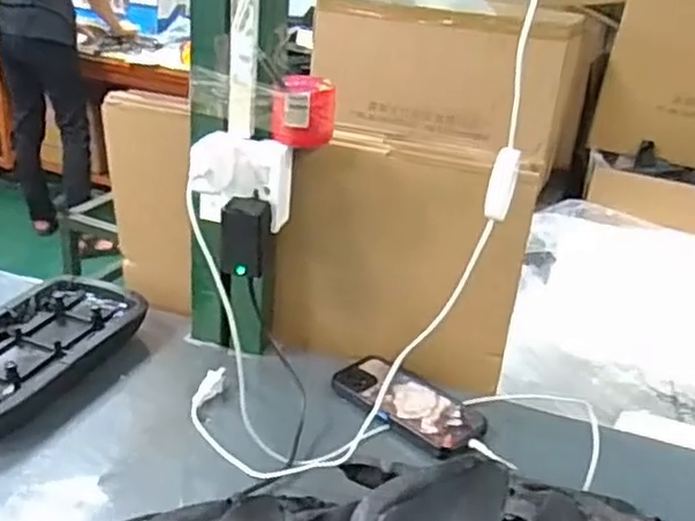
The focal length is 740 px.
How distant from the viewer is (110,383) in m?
0.82

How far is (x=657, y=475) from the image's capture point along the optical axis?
0.84 meters

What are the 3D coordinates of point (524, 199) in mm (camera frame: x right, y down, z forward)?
(180, -61, 760)

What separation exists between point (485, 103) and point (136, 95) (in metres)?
1.66

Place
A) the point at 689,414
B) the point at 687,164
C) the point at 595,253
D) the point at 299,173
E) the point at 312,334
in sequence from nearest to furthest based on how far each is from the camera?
1. the point at 299,173
2. the point at 312,334
3. the point at 689,414
4. the point at 595,253
5. the point at 687,164

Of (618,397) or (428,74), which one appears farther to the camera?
(428,74)

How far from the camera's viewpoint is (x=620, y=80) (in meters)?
2.60

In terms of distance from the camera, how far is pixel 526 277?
2.39 meters

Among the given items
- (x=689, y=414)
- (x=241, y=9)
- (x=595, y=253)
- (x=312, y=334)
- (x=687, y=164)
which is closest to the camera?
(x=241, y=9)

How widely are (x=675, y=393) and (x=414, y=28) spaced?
132.0 cm

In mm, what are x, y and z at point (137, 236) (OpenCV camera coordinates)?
(-278, -31, 972)

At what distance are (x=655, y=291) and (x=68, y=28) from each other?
7.118 ft

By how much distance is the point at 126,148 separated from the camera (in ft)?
3.02

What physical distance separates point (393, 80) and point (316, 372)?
1.76m

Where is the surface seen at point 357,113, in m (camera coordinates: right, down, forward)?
(0.035, -0.506, 2.559)

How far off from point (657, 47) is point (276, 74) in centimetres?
216.4

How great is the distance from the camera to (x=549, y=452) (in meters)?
0.88

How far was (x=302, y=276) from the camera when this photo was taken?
88.9 cm

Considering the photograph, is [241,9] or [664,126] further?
[664,126]

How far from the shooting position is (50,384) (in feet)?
2.46

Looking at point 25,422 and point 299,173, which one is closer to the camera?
point 25,422

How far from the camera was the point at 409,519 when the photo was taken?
1.443ft

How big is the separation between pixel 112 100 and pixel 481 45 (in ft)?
5.42
